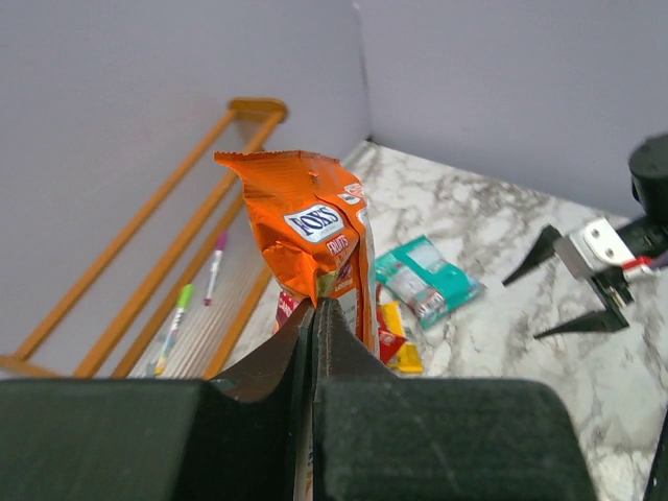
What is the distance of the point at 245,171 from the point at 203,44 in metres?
0.586

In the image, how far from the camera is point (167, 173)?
2.136ft

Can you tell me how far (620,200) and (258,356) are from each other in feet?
3.044

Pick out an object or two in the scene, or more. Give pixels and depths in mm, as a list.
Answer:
- orange packet (309, 224): 141 mm

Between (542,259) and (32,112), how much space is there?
612 millimetres

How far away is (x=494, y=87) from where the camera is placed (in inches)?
31.65

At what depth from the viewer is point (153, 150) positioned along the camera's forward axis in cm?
61.9

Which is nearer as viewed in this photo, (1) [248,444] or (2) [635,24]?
(1) [248,444]

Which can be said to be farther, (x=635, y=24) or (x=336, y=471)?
(x=635, y=24)

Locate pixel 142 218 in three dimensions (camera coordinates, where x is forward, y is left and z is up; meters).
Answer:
(0.532, 0.255, 0.049)

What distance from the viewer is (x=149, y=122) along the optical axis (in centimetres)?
59.6

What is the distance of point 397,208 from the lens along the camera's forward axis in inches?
34.89

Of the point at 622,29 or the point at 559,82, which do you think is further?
the point at 559,82

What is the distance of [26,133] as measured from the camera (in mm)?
480

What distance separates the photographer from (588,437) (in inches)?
21.46

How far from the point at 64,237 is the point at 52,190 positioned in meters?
0.069

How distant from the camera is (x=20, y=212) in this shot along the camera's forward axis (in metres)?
0.506

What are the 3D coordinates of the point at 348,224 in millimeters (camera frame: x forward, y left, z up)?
(156, -4, 12)
